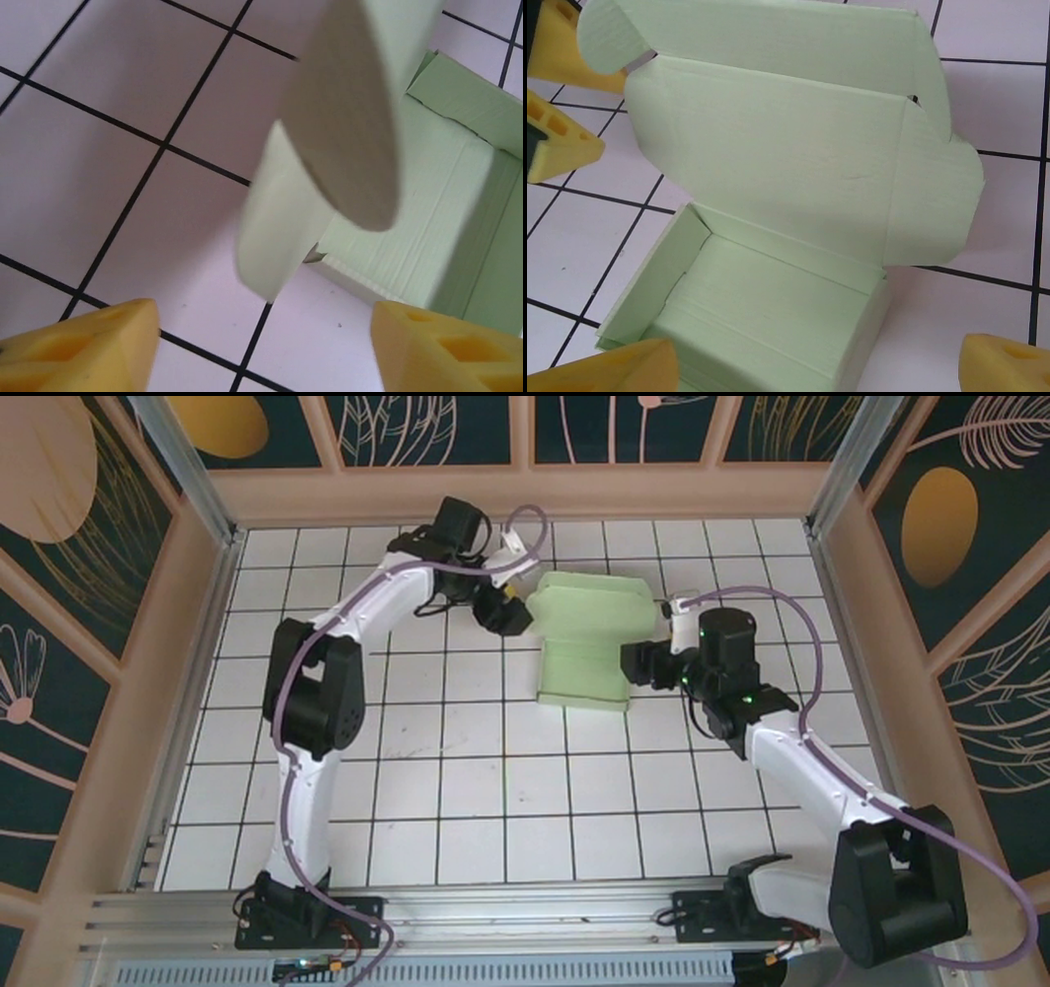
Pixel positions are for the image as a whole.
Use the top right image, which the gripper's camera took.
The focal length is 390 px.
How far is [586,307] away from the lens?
0.978 ft

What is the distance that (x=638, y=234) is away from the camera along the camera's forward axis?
1.063ft

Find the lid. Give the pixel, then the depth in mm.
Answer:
[768,160], 216 mm

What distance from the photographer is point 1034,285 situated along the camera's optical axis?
227 millimetres

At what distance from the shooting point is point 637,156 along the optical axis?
37.6 cm

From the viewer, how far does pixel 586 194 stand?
1.197 feet

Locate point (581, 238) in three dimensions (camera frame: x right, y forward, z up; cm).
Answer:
(-17.5, 33.7, -3.6)

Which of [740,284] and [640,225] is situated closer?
[740,284]

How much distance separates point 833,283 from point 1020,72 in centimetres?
23.7

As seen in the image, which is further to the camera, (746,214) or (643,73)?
(746,214)

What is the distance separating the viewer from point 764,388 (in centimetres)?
23.4

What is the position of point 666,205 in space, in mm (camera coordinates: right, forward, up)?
(-102, 333, -9)

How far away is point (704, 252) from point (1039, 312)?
0.746 ft

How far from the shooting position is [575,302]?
0.993ft

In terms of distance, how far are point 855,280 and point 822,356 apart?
0.169 feet

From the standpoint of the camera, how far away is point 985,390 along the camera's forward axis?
76mm

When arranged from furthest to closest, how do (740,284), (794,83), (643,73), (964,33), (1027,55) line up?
(964,33) → (1027,55) → (740,284) → (643,73) → (794,83)

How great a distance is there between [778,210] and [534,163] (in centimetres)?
13.0
